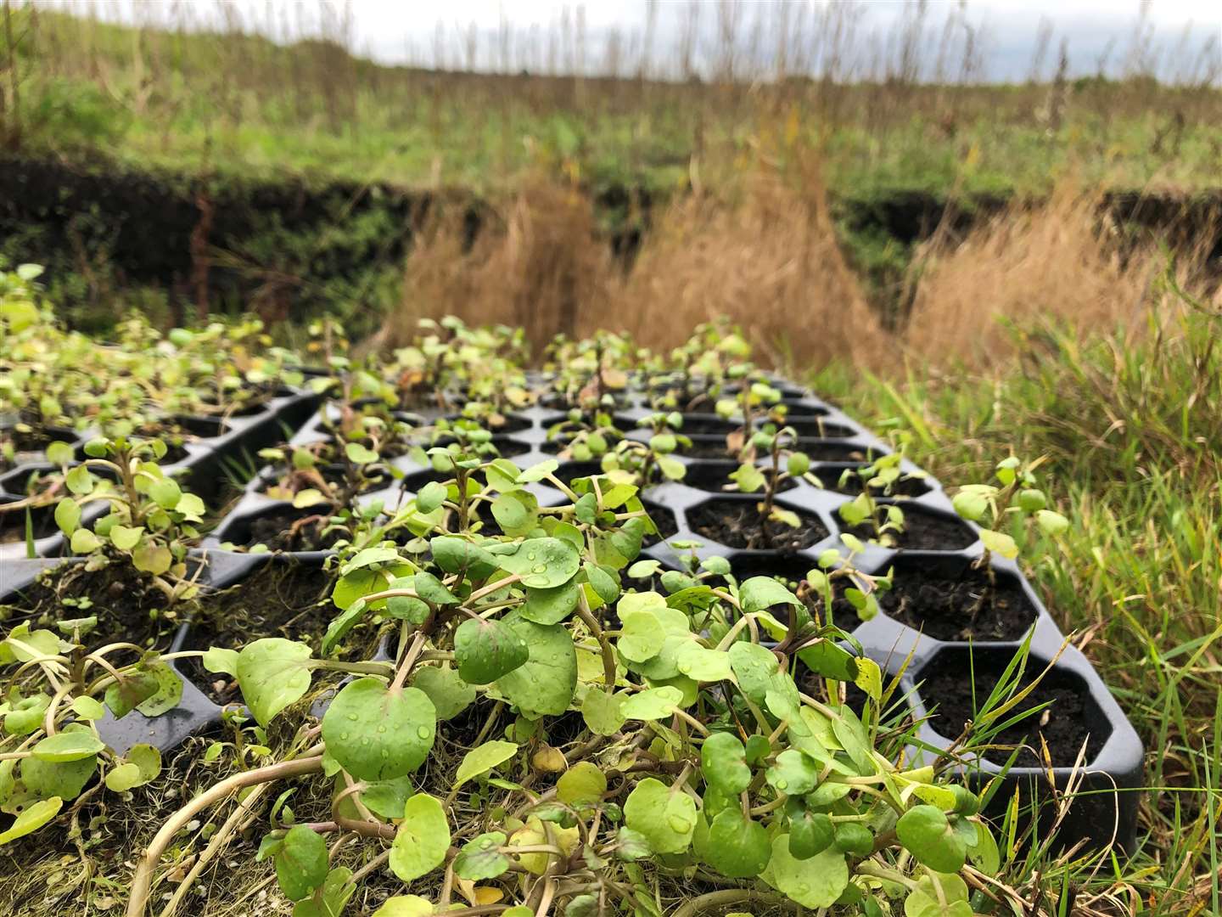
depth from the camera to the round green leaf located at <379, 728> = 5.7in
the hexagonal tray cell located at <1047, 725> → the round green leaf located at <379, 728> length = 6.2in
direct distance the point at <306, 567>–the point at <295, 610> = 0.7in
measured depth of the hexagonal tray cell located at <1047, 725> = 8.7in
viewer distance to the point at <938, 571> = 10.8in
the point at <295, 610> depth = 9.3in
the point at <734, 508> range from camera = 12.3in
